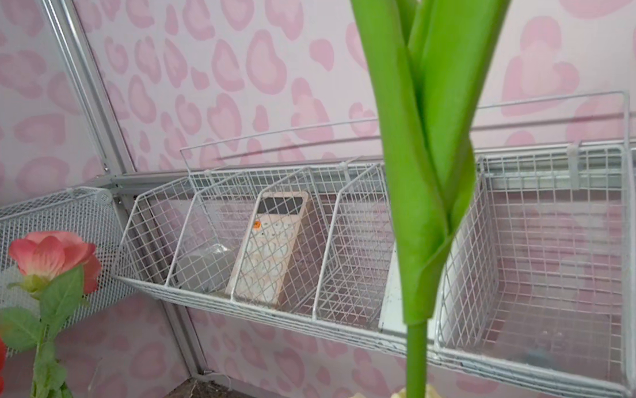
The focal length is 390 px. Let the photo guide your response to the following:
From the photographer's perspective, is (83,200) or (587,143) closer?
(587,143)

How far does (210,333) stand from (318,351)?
0.963 feet

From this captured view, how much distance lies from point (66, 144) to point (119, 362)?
0.38 m

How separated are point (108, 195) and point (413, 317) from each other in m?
0.71

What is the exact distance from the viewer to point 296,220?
0.46 meters

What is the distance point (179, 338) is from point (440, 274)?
89.5cm

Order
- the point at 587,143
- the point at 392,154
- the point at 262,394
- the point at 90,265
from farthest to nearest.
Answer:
the point at 262,394
the point at 90,265
the point at 587,143
the point at 392,154

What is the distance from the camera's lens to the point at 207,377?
33.49 inches

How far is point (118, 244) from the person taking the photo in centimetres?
73.2

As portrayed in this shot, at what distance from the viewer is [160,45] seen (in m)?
0.66

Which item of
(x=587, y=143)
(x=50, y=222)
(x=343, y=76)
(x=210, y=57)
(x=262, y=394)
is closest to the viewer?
(x=587, y=143)

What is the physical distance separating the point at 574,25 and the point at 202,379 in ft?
2.81

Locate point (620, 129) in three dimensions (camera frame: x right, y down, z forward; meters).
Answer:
(0.256, -0.056, 0.282)

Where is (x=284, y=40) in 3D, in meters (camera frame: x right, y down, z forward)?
(-0.034, -0.179, 0.499)

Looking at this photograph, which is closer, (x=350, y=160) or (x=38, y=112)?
(x=350, y=160)

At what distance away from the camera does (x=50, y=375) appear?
425mm

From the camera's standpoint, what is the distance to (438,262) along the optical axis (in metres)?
0.07

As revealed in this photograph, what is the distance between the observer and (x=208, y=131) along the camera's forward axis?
0.65 meters

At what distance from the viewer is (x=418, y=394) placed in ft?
0.26

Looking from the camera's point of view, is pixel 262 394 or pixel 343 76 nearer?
pixel 343 76

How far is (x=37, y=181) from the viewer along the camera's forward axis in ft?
2.48

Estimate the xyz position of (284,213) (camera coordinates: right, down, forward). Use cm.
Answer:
(-3.3, 1.7, 47.5)

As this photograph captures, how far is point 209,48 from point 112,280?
1.255ft
